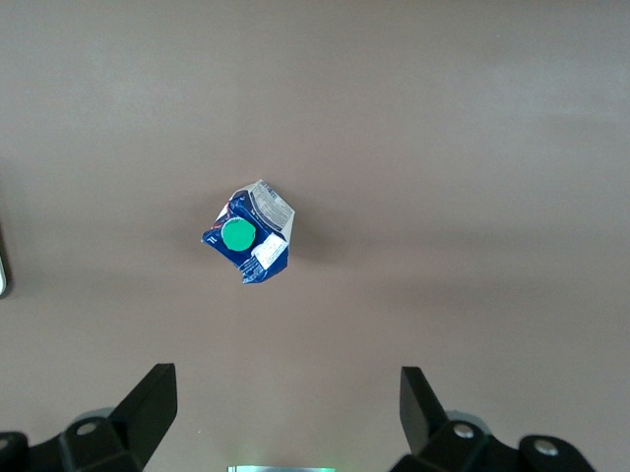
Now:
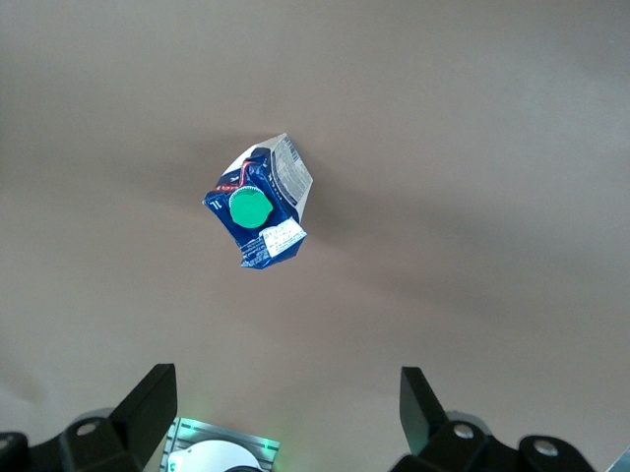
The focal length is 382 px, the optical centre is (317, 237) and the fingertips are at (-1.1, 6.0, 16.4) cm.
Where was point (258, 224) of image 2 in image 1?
[248, 245]
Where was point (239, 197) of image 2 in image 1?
[227, 227]
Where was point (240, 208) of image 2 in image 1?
[231, 236]
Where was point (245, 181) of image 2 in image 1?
[230, 215]
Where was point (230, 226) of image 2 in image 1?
[227, 253]
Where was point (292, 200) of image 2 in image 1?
[277, 227]
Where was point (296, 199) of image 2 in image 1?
[280, 226]
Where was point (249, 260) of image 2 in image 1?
[248, 276]
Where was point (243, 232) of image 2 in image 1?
[238, 255]
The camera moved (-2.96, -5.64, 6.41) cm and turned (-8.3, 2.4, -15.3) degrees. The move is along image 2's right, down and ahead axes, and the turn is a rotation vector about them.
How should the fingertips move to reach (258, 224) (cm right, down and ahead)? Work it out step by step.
In image 1: (248, 245)
Lens distortion: small
Without the rotation = (248, 245) rotated by (8.3, -2.4, 15.3) degrees = (238, 169)
Disparity in y = 169 - 224 = -55 px
Pixels from centre = 169 - 237 = -68 px
Depth = (focal length * move down - pixels from centre * move ahead) / disparity = (382 * (-5.64) - (-68) * 6.41) / (-55) = (-2154.48 - (-435.88)) / (-55) = -1718.6 / (-55) = 31.2 cm
Right of the camera = (x - centre x) * depth / focal length = (258 - 317) * 31.2 / 382 = -4.8 cm
Down from the camera = (y - centre y) * depth / focal length = (224 - 237) * 31.2 / 382 = -1.1 cm
Offset = (right, down, depth) - fingertips = (-4.8, -1.1, 31.2) - (-1.1, 6.0, 16.4) = (-3.7, -7.1, 14.8) cm
Is that point where the fingertips would close? no
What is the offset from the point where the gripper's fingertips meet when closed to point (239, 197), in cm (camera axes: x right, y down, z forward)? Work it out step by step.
In image 1: (227, 227)
Lens distortion: small
Without the rotation = (227, 227) rotated by (8.3, -2.4, 15.3) degrees = (222, 145)
Disparity in y = 145 - 197 = -52 px
Pixels from centre = 145 - 237 = -92 px
Depth = (focal length * move down - pixels from centre * move ahead) / disparity = (382 * (-5.64) - (-92) * 6.41) / (-52) = (-2154.48 - (-589.72)) / (-52) = -1564.76 / (-52) = 30.1 cm
Right of the camera = (x - centre x) * depth / focal length = (239 - 317) * 30.1 / 382 = -6.1 cm
Down from the camera = (y - centre y) * depth / focal length = (197 - 237) * 30.1 / 382 = -3.2 cm
Offset = (right, down, depth) - fingertips = (-6.1, -3.2, 30.1) - (-1.1, 6.0, 16.4) = (-5.0, -9.2, 13.7) cm
Is that point where the fingertips would close? no
